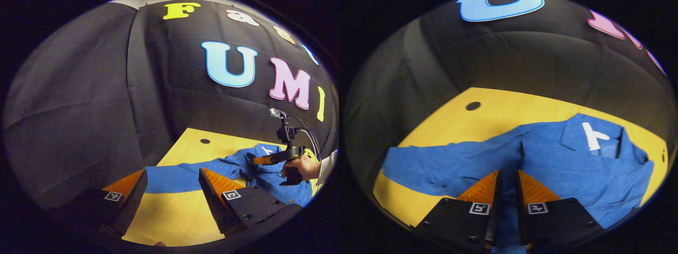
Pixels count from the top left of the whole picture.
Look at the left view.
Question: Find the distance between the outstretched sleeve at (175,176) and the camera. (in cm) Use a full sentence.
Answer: The outstretched sleeve at (175,176) appears at a camera distance of 35 cm.

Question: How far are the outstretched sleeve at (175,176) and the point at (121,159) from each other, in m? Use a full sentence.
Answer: The point at (121,159) lies at a distance from the outstretched sleeve at (175,176) of about 0.48 m.

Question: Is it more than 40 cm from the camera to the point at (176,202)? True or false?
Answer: false

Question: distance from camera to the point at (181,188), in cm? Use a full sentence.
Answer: Relative to the camera, the point at (181,188) sits at a depth of 30 cm.

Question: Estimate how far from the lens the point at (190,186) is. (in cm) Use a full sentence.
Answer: The distance from the camera to the point at (190,186) is 31 cm.

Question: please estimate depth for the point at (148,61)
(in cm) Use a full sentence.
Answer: In this image, the depth of the point at (148,61) is roughly 62 cm.

